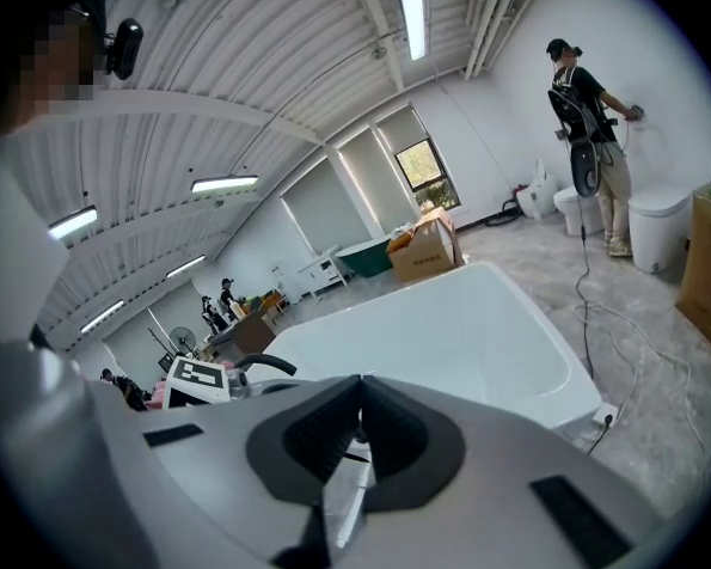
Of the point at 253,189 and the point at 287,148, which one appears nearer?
the point at 287,148

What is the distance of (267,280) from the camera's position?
5139 millimetres

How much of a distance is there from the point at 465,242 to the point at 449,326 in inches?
91.62

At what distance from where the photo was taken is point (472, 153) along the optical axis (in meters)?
2.382

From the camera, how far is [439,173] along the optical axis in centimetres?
289.8

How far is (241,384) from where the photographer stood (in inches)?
7.34

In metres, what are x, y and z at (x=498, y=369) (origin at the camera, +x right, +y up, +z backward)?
(0.543, -0.326, -0.531)

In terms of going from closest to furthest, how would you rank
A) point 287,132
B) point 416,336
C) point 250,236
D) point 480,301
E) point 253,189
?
point 480,301 → point 416,336 → point 287,132 → point 253,189 → point 250,236

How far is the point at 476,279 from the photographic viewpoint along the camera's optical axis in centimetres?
71.9

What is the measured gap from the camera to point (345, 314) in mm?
1075

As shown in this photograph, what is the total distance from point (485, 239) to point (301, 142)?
3.630 metres

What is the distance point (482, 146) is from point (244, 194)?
4.751 m

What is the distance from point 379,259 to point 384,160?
1.920 meters

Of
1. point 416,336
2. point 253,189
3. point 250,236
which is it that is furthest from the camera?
point 250,236

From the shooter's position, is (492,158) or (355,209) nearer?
(492,158)

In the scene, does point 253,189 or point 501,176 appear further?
point 253,189

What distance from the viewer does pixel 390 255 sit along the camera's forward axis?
233.0 cm

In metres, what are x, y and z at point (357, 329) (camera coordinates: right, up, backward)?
(0.013, -0.268, -1.054)

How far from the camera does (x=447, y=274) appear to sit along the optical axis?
2.682 feet

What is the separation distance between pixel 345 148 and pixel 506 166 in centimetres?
301.1

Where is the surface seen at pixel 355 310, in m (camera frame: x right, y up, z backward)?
(-0.001, -0.151, -1.047)

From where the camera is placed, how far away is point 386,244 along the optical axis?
9.928 feet

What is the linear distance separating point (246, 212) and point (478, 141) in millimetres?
5280
